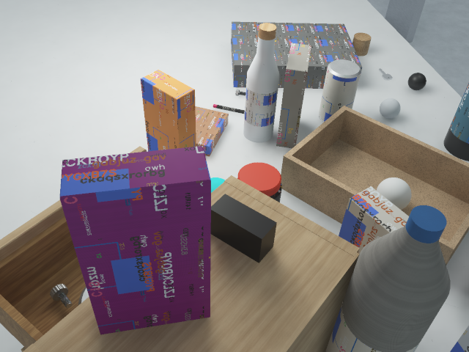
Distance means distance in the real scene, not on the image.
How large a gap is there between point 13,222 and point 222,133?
0.42 metres

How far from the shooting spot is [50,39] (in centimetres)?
123.5

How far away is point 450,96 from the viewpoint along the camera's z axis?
111.9cm

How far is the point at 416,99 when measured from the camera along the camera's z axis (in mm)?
1105

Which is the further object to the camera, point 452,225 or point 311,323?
point 452,225

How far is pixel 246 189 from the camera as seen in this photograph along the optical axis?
56.9cm

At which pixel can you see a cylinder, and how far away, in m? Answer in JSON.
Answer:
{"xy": [361, 43], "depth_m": 1.212}

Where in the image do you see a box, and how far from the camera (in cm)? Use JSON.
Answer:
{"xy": [293, 94], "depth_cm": 87.9}

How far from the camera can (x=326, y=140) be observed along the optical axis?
0.93 metres

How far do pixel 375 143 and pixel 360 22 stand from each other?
0.58 meters

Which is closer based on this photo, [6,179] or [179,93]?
[179,93]

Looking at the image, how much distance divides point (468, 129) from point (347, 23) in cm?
57.7

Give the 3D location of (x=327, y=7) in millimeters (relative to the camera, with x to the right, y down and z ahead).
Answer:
(274, -493, 1434)

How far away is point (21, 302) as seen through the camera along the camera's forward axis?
56.2 centimetres

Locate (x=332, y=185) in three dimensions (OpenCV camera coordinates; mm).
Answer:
(158, 15, 791)

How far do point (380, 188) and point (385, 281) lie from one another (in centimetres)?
40.3

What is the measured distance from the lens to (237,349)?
42.7cm

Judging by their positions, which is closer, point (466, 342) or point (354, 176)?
point (466, 342)

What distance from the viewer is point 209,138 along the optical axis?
0.93m
